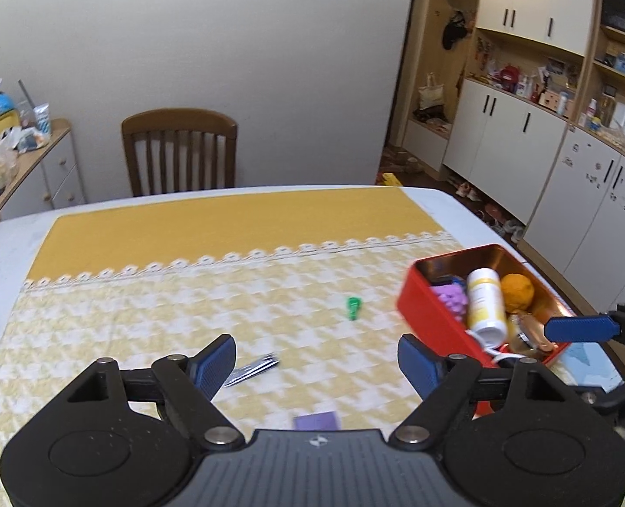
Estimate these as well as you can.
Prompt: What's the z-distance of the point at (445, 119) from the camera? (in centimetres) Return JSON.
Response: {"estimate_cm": 274.7}

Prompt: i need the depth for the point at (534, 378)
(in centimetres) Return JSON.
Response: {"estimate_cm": 7.4}

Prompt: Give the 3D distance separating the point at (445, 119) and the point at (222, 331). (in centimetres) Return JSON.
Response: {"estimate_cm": 309.8}

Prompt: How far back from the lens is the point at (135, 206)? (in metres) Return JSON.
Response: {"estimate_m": 0.499}

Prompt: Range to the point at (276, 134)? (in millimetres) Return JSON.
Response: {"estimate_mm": 1214}

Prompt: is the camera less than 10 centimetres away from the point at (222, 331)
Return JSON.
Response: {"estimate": false}

